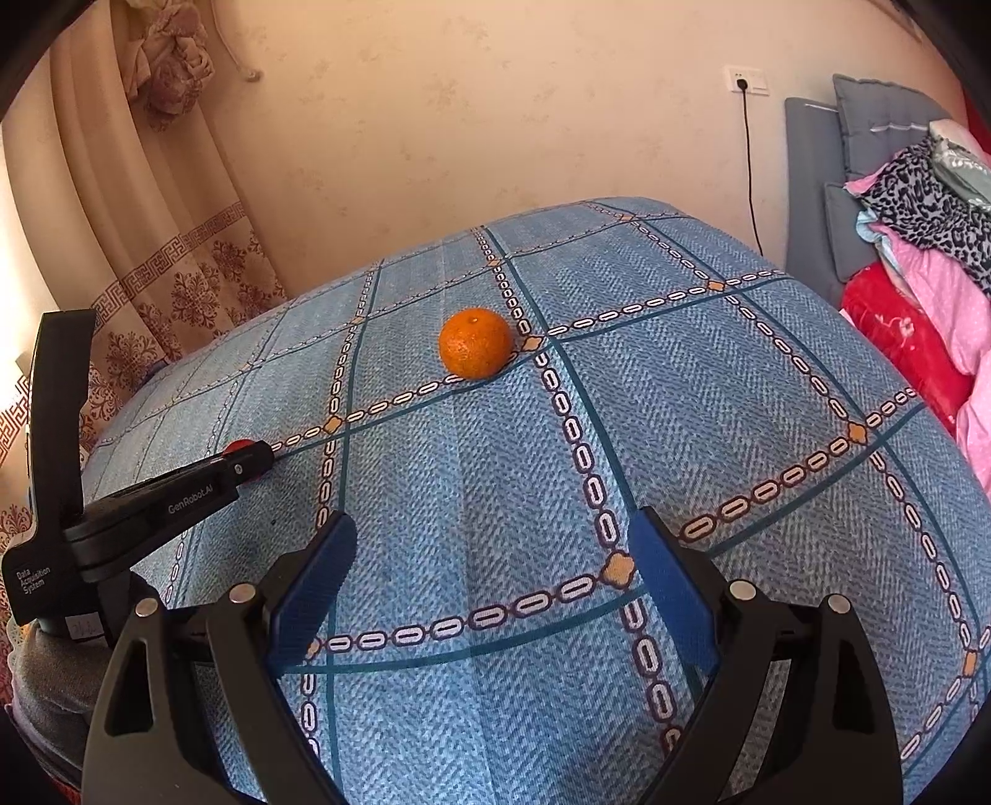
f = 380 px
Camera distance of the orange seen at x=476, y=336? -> Approximately 18.6 cm.
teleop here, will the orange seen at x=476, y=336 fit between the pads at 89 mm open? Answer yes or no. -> Yes
